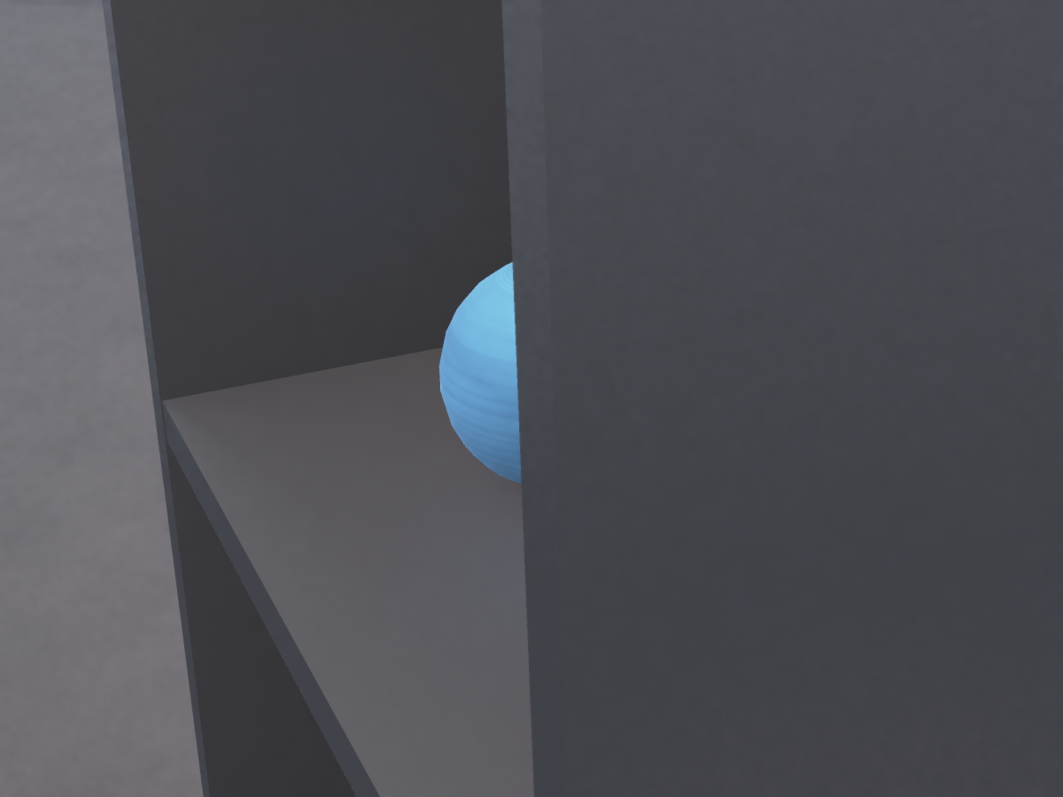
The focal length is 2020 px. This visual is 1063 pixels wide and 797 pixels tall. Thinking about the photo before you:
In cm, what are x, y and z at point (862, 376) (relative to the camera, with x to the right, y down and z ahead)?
(4.2, -0.3, 25.7)

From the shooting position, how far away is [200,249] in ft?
1.717

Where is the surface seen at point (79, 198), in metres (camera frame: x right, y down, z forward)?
(-0.316, -0.139, 1.407)

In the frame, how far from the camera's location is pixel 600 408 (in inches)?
9.62

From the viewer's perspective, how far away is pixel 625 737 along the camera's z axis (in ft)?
0.874

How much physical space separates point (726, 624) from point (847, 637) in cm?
2.0

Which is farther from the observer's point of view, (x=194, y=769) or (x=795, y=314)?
(x=194, y=769)

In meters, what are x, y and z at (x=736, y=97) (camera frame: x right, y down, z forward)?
(0.024, -0.035, 0.235)

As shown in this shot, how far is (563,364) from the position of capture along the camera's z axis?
240mm

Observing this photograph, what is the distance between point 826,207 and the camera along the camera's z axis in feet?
0.804

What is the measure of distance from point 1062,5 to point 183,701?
0.651 metres

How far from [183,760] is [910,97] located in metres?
0.613

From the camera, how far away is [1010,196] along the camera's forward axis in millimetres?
255

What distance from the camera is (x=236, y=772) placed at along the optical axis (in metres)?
0.591

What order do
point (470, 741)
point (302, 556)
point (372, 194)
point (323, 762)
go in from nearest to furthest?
point (470, 741)
point (302, 556)
point (372, 194)
point (323, 762)

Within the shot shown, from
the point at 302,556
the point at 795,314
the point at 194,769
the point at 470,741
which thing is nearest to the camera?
the point at 795,314

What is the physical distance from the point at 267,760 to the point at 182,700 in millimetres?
254

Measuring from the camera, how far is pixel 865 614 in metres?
0.273

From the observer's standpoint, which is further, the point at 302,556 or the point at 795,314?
the point at 302,556

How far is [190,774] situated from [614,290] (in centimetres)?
59.4

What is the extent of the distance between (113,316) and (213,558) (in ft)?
2.229

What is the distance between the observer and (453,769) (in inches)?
15.09
